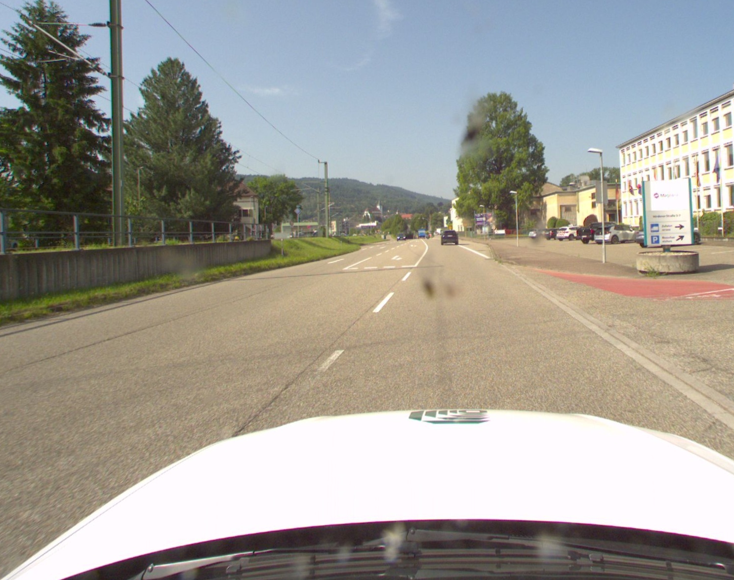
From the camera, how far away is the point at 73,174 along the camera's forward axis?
1420 inches

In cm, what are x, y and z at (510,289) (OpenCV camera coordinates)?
(376, 0, 1203)

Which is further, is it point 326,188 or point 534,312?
point 326,188

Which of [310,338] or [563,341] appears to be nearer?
[563,341]

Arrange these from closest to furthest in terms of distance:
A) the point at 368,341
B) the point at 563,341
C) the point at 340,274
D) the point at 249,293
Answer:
1. the point at 563,341
2. the point at 368,341
3. the point at 249,293
4. the point at 340,274

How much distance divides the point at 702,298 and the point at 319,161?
193 ft

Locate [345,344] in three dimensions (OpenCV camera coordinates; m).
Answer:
(-0.25, 0.71, 6.80)

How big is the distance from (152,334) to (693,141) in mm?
48189

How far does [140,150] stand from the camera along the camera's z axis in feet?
189

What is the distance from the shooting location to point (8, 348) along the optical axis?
25.6 ft

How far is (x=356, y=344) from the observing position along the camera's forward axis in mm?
6909

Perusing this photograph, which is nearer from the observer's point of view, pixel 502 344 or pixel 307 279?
pixel 502 344

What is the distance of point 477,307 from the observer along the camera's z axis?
9590 millimetres

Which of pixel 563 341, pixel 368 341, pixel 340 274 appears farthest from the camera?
pixel 340 274

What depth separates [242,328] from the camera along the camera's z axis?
27.6 feet

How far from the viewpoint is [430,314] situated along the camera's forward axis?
8.86 meters

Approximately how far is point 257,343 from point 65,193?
120ft

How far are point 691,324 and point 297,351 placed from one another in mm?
5746

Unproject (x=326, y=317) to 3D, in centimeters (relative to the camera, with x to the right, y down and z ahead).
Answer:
(-65, 47, 896)

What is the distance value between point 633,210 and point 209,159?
51.9 metres

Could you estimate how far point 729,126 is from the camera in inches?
1349

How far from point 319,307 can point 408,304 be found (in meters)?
1.88

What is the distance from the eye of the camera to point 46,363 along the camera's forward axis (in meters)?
6.75
